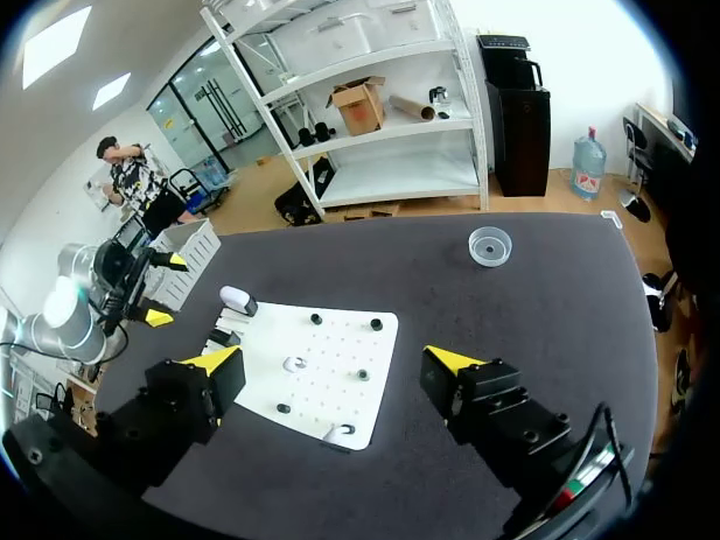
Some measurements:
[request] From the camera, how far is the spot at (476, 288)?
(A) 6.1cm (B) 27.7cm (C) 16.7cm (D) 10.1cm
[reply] B
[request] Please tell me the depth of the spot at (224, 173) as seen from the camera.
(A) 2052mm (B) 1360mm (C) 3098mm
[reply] C
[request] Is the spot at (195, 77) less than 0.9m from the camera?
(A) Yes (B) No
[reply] B
